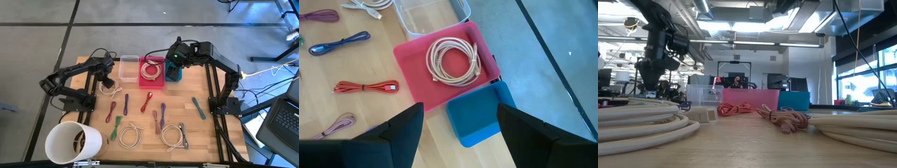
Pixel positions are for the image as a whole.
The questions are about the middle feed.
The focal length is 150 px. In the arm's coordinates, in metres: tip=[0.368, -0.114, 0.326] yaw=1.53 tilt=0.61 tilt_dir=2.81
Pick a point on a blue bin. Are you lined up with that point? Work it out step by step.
Blue bin: at (478, 114)
Spot straight below the gripper: (428, 115)
Error right in the image: about 0.153 m
Error up in the image: about 0.003 m
Image right, in the arm's axes = (cos(yaw), sin(yaw)) = (cos(1.53), sin(1.53)) = (0.041, 0.999)
Image up, in the arm's axes = (-sin(yaw), cos(yaw)) = (-0.999, 0.041)
Move = error right * image right + error up * image up = 0.153 * (0.041, 0.999) + 0.003 * (-0.999, 0.041) = (0.003, 0.153) m
New position = tip + move = (0.368, -0.114) + (0.003, 0.153) = (0.371, 0.039) m
Length of the move = sqrt(0.003^2 + 0.153^2) = 0.153 m
Lined up (within 0.02 m)? 0.153 >= 0.02, so no
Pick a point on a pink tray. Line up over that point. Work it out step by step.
Pink tray: at (411, 51)
Spot straight below the gripper: (428, 115)
Error right in the image: about -0.057 m
Error up in the image: about 0.180 m
Image right, in the arm's axes = (cos(yaw), sin(yaw)) = (cos(1.53), sin(1.53)) = (0.041, 0.999)
Image up, in the arm's axes = (-sin(yaw), cos(yaw)) = (-0.999, 0.041)
Move = error right * image right + error up * image up = -0.057 * (0.041, 0.999) + 0.180 * (-0.999, 0.041) = (-0.182, -0.050) m
New position = tip + move = (0.368, -0.114) + (-0.182, -0.050) = (0.186, -0.164) m
Length of the move = sqrt((-0.182)^2 + (-0.050)^2) = 0.189 m
Already lined up (within 0.02 m)? 0.189 >= 0.02, so no
